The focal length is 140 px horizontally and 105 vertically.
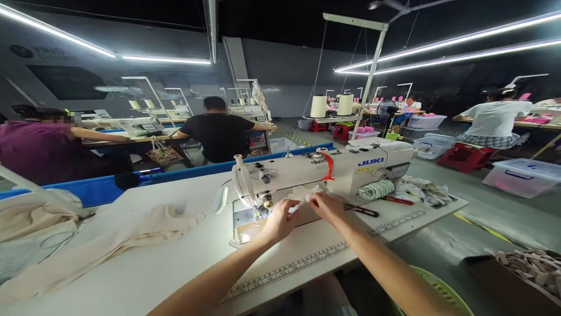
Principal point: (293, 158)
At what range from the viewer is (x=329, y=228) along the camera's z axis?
44.6 centimetres

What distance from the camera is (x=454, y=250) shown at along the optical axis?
974 mm

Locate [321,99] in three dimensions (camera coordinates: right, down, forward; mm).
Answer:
(108, -304, 537)

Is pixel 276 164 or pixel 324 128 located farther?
pixel 324 128

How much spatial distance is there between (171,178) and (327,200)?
0.732m

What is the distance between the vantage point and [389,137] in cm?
288.8

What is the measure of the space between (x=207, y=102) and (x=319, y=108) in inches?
47.30

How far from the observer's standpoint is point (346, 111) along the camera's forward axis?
1.961ft

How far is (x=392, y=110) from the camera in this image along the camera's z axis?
2.364 meters

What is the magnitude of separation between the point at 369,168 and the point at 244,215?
412 mm

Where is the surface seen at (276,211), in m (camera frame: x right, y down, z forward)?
(-0.039, 0.167, 0.324)

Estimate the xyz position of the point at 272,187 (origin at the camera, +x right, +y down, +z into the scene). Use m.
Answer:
(-0.049, 0.094, 0.326)

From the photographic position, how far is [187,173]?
677mm

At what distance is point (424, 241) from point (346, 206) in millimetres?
1093

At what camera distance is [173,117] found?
2.697 m

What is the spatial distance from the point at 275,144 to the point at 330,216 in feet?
7.178

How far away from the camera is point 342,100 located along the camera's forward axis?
1.880ft

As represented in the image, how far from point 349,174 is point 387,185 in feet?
0.502

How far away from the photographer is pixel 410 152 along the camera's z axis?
0.437 metres
